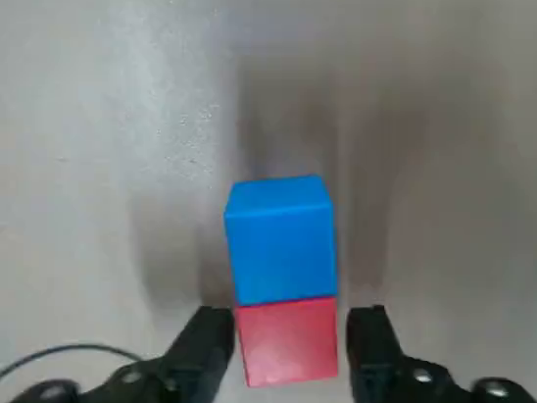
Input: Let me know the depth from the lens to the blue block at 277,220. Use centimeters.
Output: about 12.1 centimeters
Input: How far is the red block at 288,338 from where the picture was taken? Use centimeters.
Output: about 13.3 centimeters
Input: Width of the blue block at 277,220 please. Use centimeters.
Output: about 3.4 centimeters
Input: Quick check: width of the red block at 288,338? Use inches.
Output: about 1.3 inches
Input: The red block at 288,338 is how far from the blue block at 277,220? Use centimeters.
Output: about 4.4 centimeters
